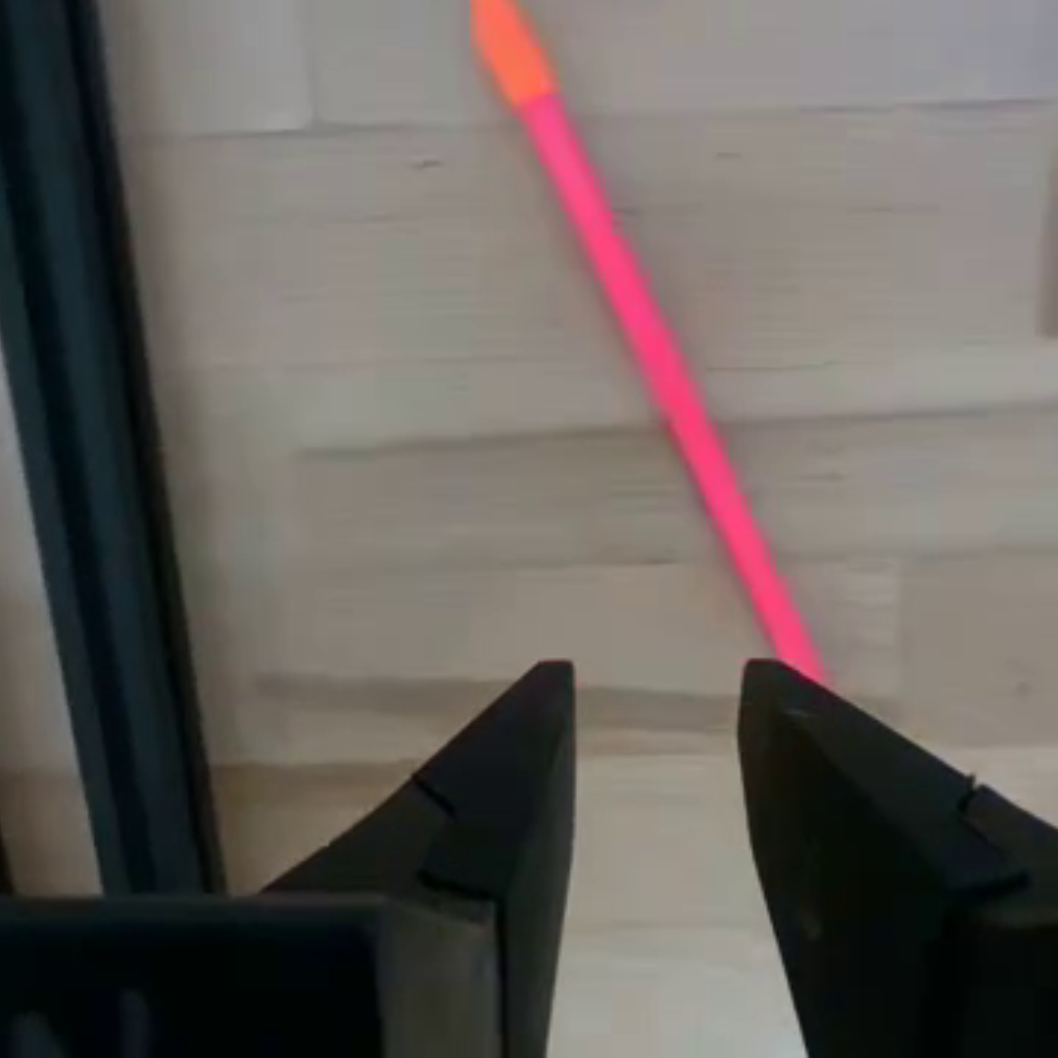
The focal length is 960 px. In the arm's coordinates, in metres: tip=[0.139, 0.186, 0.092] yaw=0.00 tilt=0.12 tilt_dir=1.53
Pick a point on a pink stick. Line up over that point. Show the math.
Pink stick: pixel (548, 121)
Spot straight below the gripper: (618, 520)
Error right in the picture ≈ -0.014 m
Error up in the picture ≈ 0.082 m
Picture right, in the arm's axes = (cos(yaw), sin(yaw)) = (cos(0.00), sin(0.00)) = (1.000, 0.000)
Picture up, in the arm's axes = (-sin(yaw), cos(yaw)) = (0.000, 1.000)
Move = error right × picture right + error up × picture up = -0.014 × (1.000, 0.000) + 0.082 × (0.000, 1.000) = (-0.014, 0.082) m
Target = tip + move = (0.139, 0.186) + (-0.014, 0.082) = (0.125, 0.268) m
Length of the move = √((-0.014)² + 0.082²) = 0.083 m
Lined up already (within 0.02 m)? 0.083 ≥ 0.02, so no
